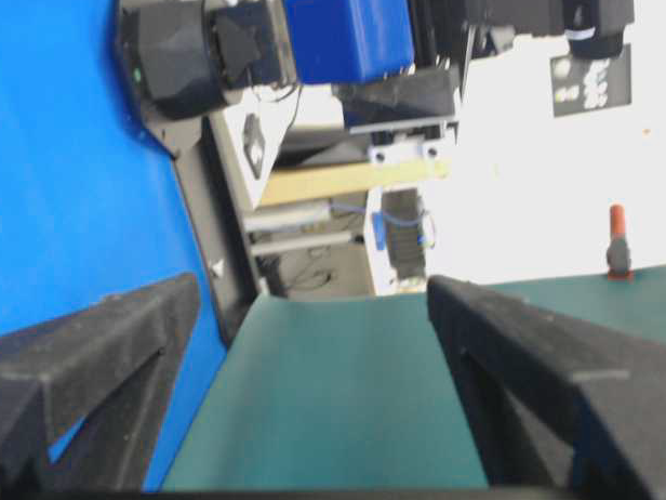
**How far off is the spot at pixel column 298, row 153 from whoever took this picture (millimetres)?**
Its depth is about 2650 mm.

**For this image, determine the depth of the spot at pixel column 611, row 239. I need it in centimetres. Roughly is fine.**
Close to 96 cm.

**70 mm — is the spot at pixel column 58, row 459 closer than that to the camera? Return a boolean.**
False

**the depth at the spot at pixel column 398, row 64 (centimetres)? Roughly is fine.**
29 cm, roughly.

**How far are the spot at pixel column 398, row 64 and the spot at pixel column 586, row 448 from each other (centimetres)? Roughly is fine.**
It comes to 22 cm.

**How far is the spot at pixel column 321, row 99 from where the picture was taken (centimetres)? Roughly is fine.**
Around 263 cm.

